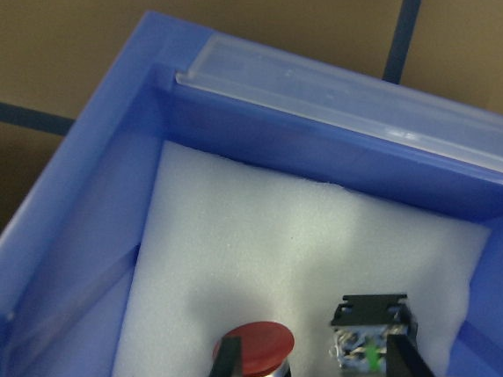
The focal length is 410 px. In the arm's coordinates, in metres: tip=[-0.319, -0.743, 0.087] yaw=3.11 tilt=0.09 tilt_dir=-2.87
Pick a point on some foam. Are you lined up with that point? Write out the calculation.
Foam: pixel (247, 243)
Going straight down, the gripper lands at: (297, 312)
Gap right in the image ~ -0.025 m
Gap up in the image ~ 0.037 m
Image right, in the arm's axes = (cos(yaw), sin(yaw)) = (cos(3.11), sin(3.11)) = (-1.000, 0.032)
Image up, in the arm's axes = (-sin(yaw), cos(yaw)) = (-0.032, -1.000)
Move = gap right * image right + gap up * image up = -0.025 * (-1.000, 0.032) + 0.037 * (-0.032, -1.000) = (0.024, -0.038) m
Goal = tip + move = (-0.319, -0.743) + (0.024, -0.038) = (-0.295, -0.781) m
Distance to move = sqrt(0.024**2 + (-0.038)**2) = 0.045 m
Lined up (within 0.02 m)? 0.045 >= 0.02, so no
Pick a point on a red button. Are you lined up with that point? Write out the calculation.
Red button: pixel (268, 341)
Going straight down, the gripper lands at: (297, 312)
Gap right in the image ~ -0.017 m
Gap up in the image ~ -0.006 m
Image right, in the arm's axes = (cos(yaw), sin(yaw)) = (cos(3.11), sin(3.11)) = (-1.000, 0.032)
Image up, in the arm's axes = (-sin(yaw), cos(yaw)) = (-0.032, -1.000)
Move = gap right * image right + gap up * image up = -0.017 * (-1.000, 0.032) + (-0.006) * (-0.032, -1.000) = (0.017, 0.005) m
Goal = tip + move = (-0.319, -0.743) + (0.017, 0.005) = (-0.302, -0.738) m
Distance to move = sqrt(0.017**2 + 0.005**2) = 0.018 m
Lined up (within 0.02 m)? 0.018 < 0.02, so yes
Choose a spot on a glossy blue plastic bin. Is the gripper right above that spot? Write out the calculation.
Glossy blue plastic bin: pixel (194, 86)
Going straight down, the gripper lands at: (297, 312)
Gap right in the image ~ -0.042 m
Gap up in the image ~ 0.105 m
Image right, in the arm's axes = (cos(yaw), sin(yaw)) = (cos(3.11), sin(3.11)) = (-1.000, 0.032)
Image up, in the arm's axes = (-sin(yaw), cos(yaw)) = (-0.032, -1.000)
Move = gap right * image right + gap up * image up = -0.042 * (-1.000, 0.032) + 0.105 * (-0.032, -1.000) = (0.039, -0.106) m
Goal = tip + move = (-0.319, -0.743) + (0.039, -0.106) = (-0.280, -0.849) m
Distance to move = sqrt(0.039**2 + (-0.106)**2) = 0.113 m
Lined up (within 0.02 m)? 0.113 >= 0.02, so no
